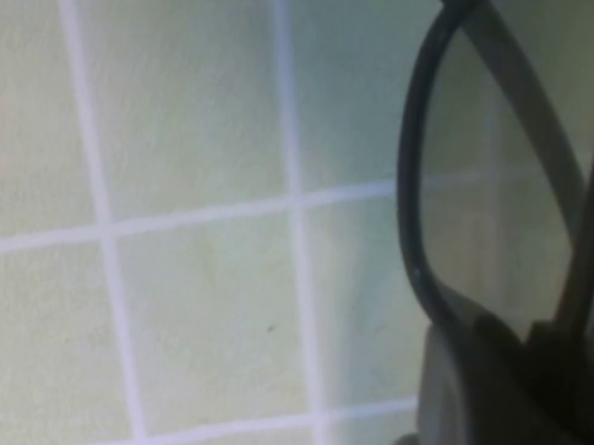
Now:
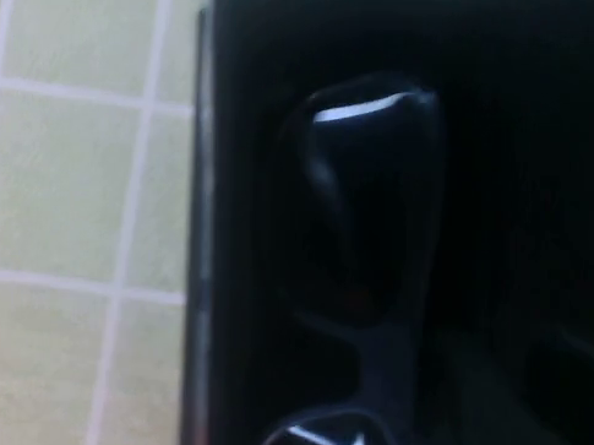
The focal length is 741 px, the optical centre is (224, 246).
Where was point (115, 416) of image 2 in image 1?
out of view
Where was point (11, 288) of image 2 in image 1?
out of view
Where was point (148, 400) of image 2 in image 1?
out of view
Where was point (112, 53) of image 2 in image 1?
out of view
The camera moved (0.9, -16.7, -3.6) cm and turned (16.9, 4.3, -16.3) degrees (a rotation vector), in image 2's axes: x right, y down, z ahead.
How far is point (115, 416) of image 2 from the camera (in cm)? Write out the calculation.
Match in image 1: out of view, so can't triangulate
Estimated depth ≈ 20.2 cm
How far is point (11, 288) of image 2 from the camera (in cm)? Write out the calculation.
Match in image 1: out of view, so can't triangulate
Estimated depth ≈ 19.9 cm
